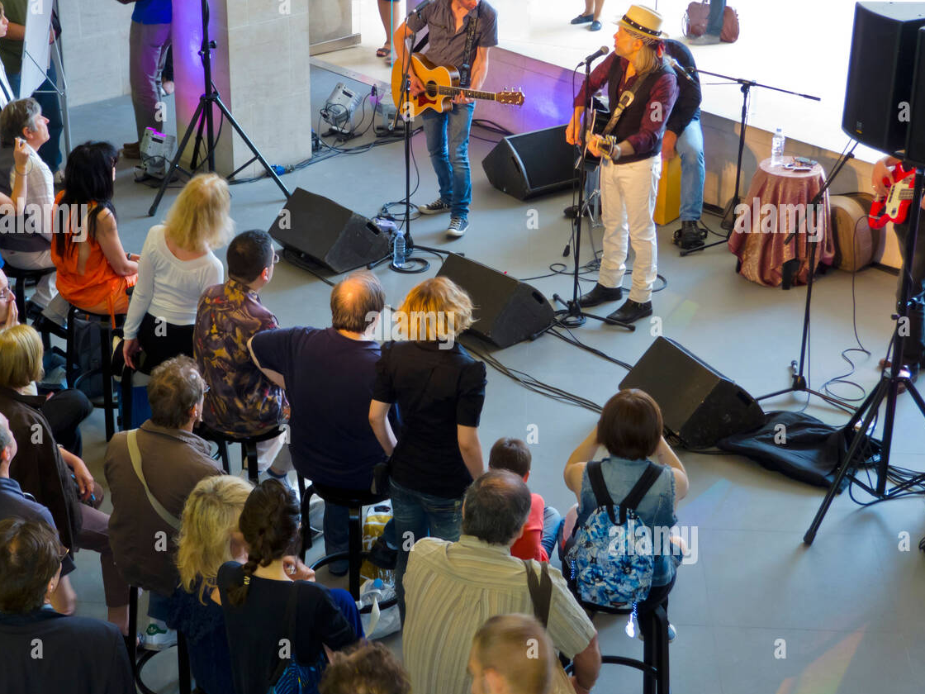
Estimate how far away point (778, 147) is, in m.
7.145
